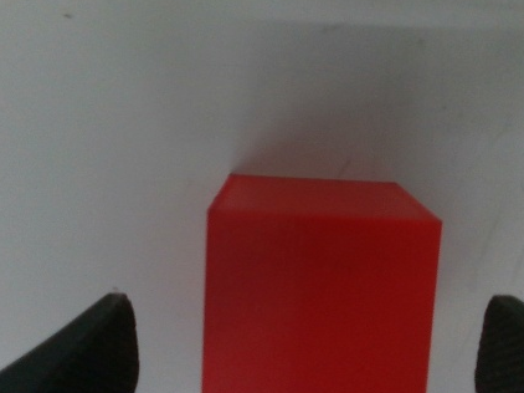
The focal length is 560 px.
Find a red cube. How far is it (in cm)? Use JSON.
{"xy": [320, 299], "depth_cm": 11.9}
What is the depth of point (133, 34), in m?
0.155
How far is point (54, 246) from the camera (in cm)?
16.7
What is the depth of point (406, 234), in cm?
12.0
